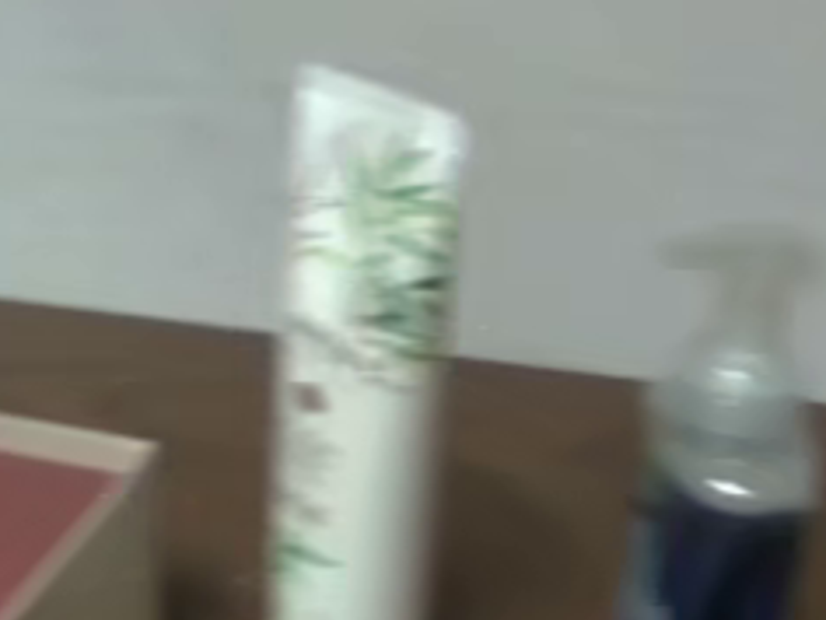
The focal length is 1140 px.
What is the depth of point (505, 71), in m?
0.56
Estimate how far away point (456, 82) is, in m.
0.57
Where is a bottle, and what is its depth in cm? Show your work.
Location: (733, 478)
Edges: (644, 478), (814, 504)
Apparent span = √((814 − 644)² + (504 − 478)²) = 172 px
Physical span ≈ 5.1 cm
Depth = focal length × physical span ÷ apparent span = 1140 × 5.1 ÷ 172 = 33.8 cm
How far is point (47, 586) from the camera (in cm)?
29.2
